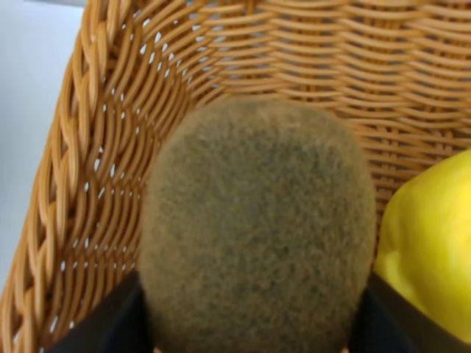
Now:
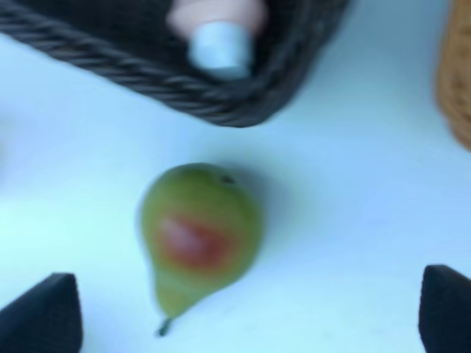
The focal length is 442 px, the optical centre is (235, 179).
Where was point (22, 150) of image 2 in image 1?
out of view
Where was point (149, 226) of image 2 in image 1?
out of view
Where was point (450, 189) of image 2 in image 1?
out of view
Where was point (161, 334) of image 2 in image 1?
out of view
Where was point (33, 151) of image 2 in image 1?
out of view
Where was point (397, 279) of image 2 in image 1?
out of view
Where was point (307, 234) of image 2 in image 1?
out of view
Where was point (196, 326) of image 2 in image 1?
out of view
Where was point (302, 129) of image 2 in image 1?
out of view
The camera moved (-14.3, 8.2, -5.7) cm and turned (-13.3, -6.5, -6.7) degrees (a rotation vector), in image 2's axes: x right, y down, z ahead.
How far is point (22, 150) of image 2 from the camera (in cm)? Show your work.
In image 1: out of view, so can't triangulate
Estimated depth ≈ 30.0 cm
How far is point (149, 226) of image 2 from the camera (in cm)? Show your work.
In image 1: out of view, so can't triangulate
Estimated depth ≈ 23.1 cm
